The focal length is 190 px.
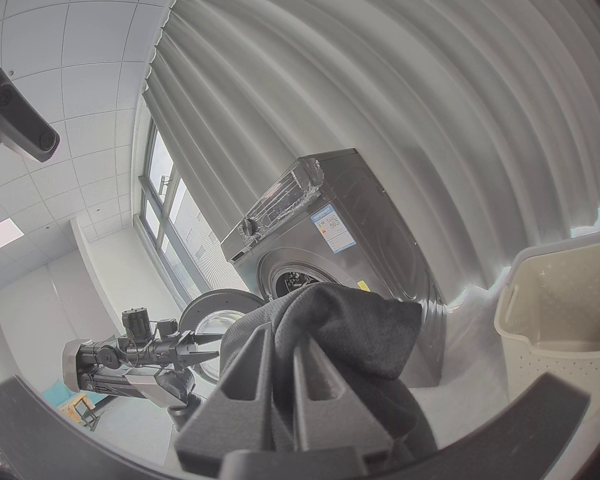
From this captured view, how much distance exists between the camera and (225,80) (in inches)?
35.46

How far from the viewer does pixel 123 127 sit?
153.9 cm

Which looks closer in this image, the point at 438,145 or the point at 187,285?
the point at 438,145

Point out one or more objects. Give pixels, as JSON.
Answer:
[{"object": "garment", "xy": [348, 325]}]

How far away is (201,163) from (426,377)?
5.479 ft

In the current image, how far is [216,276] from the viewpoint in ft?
8.385

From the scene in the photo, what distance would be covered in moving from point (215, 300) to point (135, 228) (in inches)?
158.38

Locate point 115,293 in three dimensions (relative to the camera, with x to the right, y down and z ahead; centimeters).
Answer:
(-335.6, 106.8, 256.8)

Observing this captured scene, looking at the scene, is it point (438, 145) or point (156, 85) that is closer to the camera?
point (438, 145)

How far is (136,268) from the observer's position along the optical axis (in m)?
3.009

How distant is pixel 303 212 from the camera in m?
0.473

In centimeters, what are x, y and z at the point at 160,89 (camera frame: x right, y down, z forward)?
(-126.6, -138.2, 117.0)

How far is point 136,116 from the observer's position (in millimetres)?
1539

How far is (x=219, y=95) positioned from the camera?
918 mm

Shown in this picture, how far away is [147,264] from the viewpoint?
318.0 centimetres

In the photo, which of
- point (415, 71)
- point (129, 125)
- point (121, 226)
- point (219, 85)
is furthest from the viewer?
point (121, 226)

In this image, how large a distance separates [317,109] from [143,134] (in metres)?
2.598

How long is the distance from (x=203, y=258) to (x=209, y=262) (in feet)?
0.461
